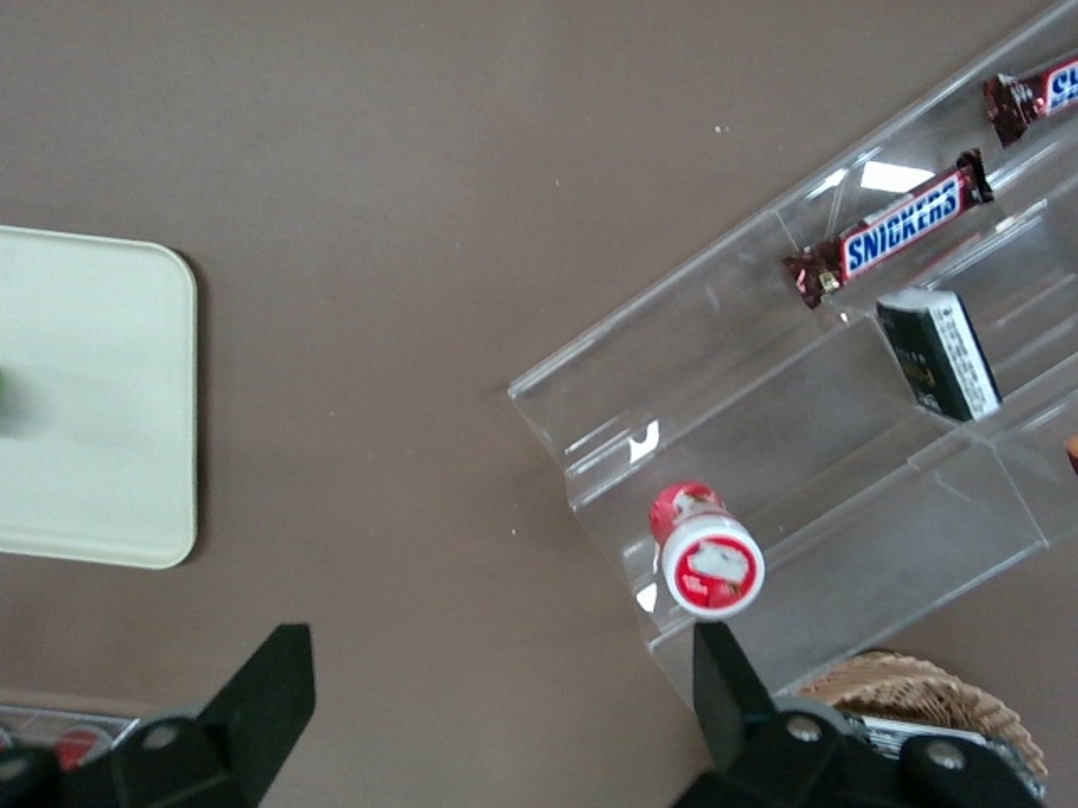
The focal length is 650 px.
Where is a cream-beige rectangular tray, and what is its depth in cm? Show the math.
Position in the image: (98, 362)
Opposite edges: (98, 238), (98, 561)
Size in pixels = 561 - 238 = 323 px
Physical size ~ 26.7 cm
Depth = focal length * physical size / size in pixels = 650 * 26.7 / 323 = 53.7 cm
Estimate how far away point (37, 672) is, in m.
0.569
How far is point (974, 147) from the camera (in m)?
0.469
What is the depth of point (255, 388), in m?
0.515
